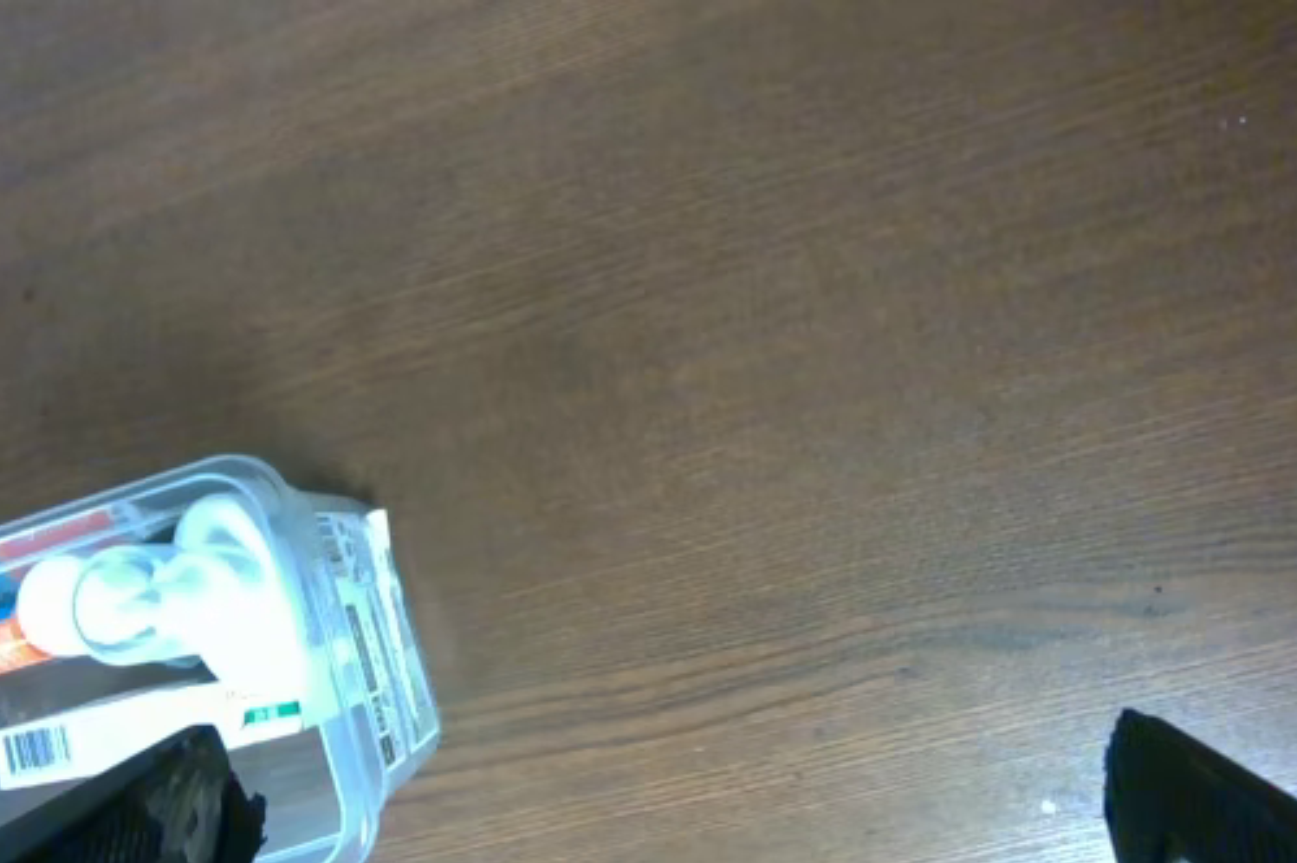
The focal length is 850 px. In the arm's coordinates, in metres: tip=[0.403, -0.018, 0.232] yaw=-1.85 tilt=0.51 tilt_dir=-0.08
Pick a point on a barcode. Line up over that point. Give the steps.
Barcode: pixel (35, 749)
Where the gripper would land: (707, 596)
Gap right in the image ≈ -0.241 m
Gap up in the image ≈ -0.055 m
Image right, in the arm's axes = (cos(yaw), sin(yaw)) = (cos(-1.85), sin(-1.85)) = (-0.276, -0.961)
Image up, in the arm's axes = (-sin(yaw), cos(yaw)) = (0.961, -0.276)
Move = gap right · image right + gap up · image up = -0.241 · (-0.276, -0.961) + (-0.055) · (0.961, -0.276) = (0.014, 0.247) m
New position = tip + move = (0.403, -0.018) + (0.014, 0.247) = (0.417, 0.229) m
Length of the move = √(0.014² + 0.247²) = 0.247 m
Lined up before the move (within 0.02 m)? 0.247 ≥ 0.02, so no
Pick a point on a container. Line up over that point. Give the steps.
Container: pixel (352, 692)
Where the gripper would land: (707, 596)
Gap right in the image ≈ -0.106 m
Gap up in the image ≈ -0.024 m
Image right, in the arm's axes = (cos(yaw), sin(yaw)) = (cos(-1.85), sin(-1.85)) = (-0.276, -0.961)
Image up, in the arm's axes = (-sin(yaw), cos(yaw)) = (0.961, -0.276)
Move = gap right · image right + gap up · image up = -0.106 · (-0.276, -0.961) + (-0.024) · (0.961, -0.276) = (0.006, 0.108) m
New position = tip + move = (0.403, -0.018) + (0.006, 0.108) = (0.409, 0.090) m
Length of the move = √(0.006² + 0.108²) = 0.108 m
Lined up before the move (within 0.02 m)? 0.108 ≥ 0.02, so no
